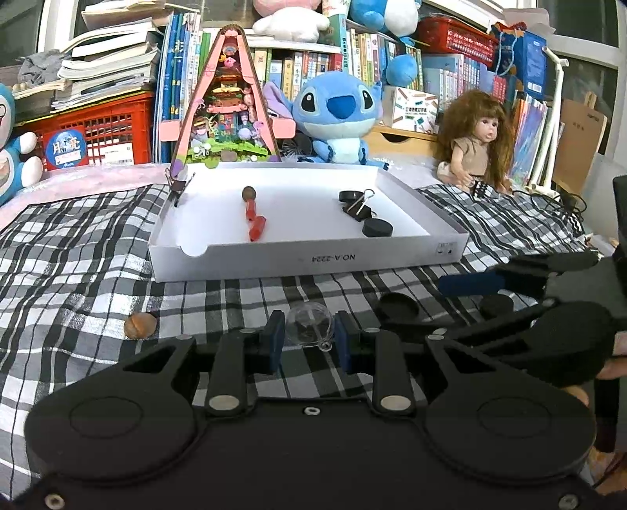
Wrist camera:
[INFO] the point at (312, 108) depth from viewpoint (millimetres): 437
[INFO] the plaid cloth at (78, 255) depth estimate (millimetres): 222
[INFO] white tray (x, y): (310, 257)
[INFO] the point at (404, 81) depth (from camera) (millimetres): 543
